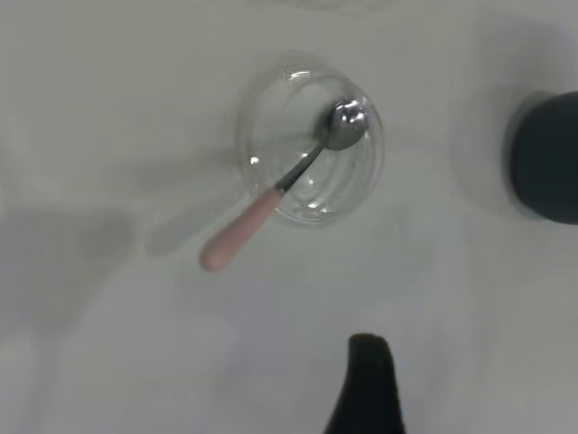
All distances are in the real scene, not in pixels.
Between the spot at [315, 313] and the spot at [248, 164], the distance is 9.6 cm.
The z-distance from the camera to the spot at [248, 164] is 33.5 cm.
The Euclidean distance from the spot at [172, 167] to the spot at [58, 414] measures 12.5 cm.
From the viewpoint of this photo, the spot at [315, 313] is 36.3 cm away.
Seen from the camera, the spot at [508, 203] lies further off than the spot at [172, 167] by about 14.3 cm.
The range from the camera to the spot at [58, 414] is 28.4 cm.
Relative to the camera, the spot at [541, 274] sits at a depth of 48.3 cm.
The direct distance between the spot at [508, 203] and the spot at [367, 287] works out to 14.1 cm.
